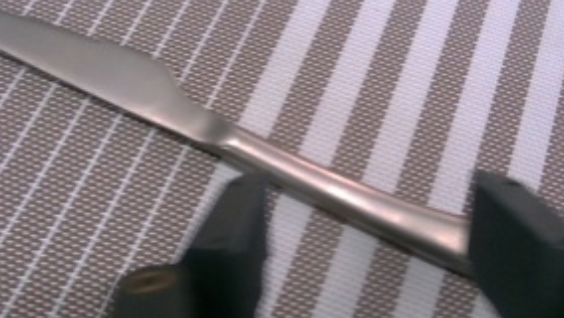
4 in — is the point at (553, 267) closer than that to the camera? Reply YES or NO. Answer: YES
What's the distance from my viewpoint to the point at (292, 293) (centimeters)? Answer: Its depth is about 12.8 cm.
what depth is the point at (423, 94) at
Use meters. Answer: Around 0.149 m.
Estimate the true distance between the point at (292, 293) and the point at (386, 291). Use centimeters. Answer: 2.8 cm
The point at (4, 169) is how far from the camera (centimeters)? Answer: The depth is 14.6 cm.
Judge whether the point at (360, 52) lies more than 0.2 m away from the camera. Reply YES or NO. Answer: NO
